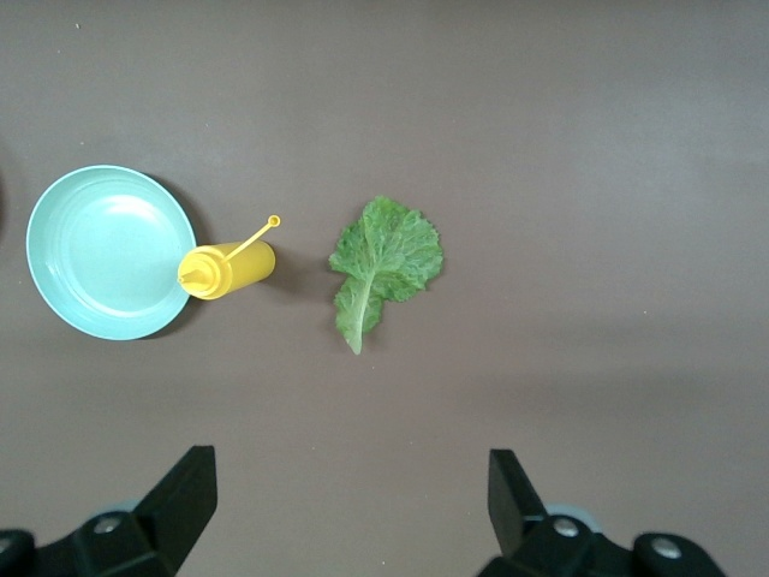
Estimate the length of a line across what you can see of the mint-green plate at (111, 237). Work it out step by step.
Actual size ≈ 19.9 cm
Edges: (97, 337), (121, 167)
Apparent size = √((121 - 97)² + (337 - 167)²) = 172 px
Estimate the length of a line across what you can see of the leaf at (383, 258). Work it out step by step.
Actual size ≈ 13.9 cm
Edges: (336, 305), (424, 219)
Apparent size = √((424 - 336)² + (305 - 219)²) = 123 px
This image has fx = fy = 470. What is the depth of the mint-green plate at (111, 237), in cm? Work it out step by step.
Depth = focal length · actual size / apparent size = 470 · 19.9 / 172 = 54.4 cm
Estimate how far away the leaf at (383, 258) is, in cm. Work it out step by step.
Depth = focal length · actual size / apparent size = 470 · 13.9 / 123 = 53.1 cm
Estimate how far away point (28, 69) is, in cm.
52.2
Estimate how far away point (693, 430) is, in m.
0.556
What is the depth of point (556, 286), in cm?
53.6
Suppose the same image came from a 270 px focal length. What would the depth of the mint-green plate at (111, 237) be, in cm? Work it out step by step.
Depth = focal length · actual size / apparent size = 270 · 19.9 / 172 = 31.2 cm
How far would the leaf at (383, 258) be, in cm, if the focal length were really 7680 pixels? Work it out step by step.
Depth = focal length · actual size / apparent size = 7680 · 13.9 / 123 = 867.9 cm
